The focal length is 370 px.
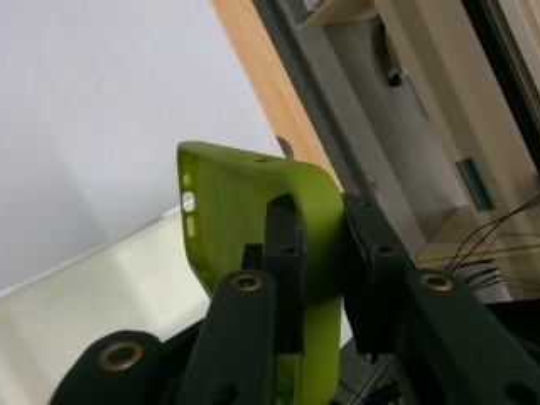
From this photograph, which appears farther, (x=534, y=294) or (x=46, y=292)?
(x=534, y=294)

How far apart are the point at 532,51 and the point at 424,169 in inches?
35.06

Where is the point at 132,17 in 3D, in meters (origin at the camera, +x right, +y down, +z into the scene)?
(-0.146, -0.197, 0.394)

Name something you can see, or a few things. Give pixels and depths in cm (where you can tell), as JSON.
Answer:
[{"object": "white bin", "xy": [56, 319], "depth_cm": 28.7}, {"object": "green phone case", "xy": [242, 210]}]

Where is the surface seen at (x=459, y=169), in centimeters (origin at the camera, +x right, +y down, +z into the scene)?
(72.6, -12.6, 136.5)

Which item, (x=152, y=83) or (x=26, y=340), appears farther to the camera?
(x=152, y=83)

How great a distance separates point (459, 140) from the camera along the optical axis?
4.366 ft

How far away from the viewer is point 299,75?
4.940 ft

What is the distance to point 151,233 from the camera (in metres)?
0.346

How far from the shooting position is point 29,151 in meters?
0.307

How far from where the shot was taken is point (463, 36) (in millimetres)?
1195

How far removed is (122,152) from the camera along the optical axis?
35.2 centimetres

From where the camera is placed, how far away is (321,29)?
166.9cm

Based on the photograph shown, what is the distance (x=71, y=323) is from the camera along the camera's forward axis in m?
0.292

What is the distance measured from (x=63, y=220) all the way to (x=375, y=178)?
1.469 metres

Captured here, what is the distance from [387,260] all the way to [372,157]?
164.8 centimetres

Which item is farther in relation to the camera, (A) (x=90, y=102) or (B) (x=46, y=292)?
(A) (x=90, y=102)

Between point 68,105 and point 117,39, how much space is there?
0.094 meters
